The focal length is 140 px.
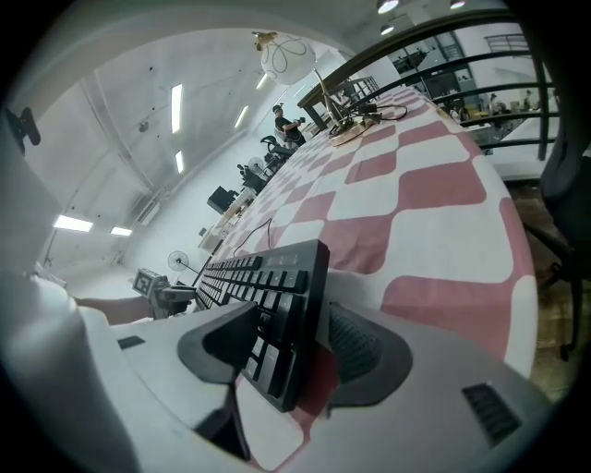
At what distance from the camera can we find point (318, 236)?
18.2 cm

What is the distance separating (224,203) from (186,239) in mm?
3250

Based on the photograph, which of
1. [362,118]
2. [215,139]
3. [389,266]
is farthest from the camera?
[215,139]

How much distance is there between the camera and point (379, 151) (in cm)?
20.4

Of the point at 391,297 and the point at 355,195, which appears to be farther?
the point at 355,195

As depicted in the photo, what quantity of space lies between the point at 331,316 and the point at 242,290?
0.332 feet

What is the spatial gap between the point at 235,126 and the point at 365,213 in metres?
7.385

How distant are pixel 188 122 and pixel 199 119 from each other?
0.443 metres

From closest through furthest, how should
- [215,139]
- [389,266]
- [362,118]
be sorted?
[389,266], [362,118], [215,139]

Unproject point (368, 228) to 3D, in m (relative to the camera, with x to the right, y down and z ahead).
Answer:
(0.075, -0.006, 0.133)

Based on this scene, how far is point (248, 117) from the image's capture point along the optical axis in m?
4.946

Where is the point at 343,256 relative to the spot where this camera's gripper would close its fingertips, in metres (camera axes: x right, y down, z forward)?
(0.055, -0.031, 0.029)

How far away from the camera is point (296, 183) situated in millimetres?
396

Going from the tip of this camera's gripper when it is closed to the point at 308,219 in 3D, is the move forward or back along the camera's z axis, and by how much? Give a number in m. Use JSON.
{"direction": "forward", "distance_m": 0.119}

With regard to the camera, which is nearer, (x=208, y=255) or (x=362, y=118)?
(x=362, y=118)

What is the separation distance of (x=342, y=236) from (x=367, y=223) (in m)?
0.031

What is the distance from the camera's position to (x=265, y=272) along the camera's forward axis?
0.436 ft

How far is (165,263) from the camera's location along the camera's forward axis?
4223mm

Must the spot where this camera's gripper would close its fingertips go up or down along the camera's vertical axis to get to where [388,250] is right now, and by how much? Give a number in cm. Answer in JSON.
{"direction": "up", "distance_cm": 4.0}

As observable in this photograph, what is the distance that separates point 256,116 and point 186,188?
4.242 meters

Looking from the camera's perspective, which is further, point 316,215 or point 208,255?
point 208,255

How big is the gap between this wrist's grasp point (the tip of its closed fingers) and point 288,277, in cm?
1.9

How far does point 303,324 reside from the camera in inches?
3.77

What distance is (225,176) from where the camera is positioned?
547.7 centimetres

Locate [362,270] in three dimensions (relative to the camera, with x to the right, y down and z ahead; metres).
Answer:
(0.058, 0.031, 0.112)

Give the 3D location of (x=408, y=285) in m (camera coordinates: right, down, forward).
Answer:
(0.079, 0.035, 0.079)

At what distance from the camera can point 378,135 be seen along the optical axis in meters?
0.243
